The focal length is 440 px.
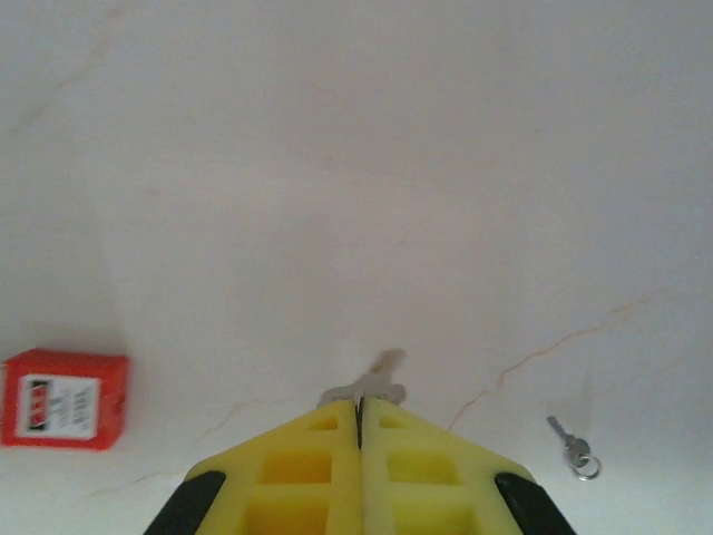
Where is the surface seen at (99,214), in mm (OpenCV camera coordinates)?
(-119, -25, 203)

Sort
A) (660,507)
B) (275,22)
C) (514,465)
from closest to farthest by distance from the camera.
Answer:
(514,465), (275,22), (660,507)

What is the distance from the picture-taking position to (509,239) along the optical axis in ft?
0.765

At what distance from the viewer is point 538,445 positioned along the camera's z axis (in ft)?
0.803

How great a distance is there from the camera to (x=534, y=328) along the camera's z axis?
9.41 inches

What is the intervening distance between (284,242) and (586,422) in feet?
0.650

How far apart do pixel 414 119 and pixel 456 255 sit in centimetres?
7.3

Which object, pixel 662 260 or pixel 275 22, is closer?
pixel 275 22

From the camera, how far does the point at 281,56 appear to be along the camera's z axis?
209mm

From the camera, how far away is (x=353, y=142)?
217mm

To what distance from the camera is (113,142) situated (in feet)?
0.661

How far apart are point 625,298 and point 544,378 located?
65mm

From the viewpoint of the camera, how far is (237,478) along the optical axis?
6.2 cm

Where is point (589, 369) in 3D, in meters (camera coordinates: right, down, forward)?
(0.133, 0.058, 0.246)

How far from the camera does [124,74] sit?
0.656 ft

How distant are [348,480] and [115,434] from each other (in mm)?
183

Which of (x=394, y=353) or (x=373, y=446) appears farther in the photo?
(x=394, y=353)

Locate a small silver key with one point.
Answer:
(374, 382)
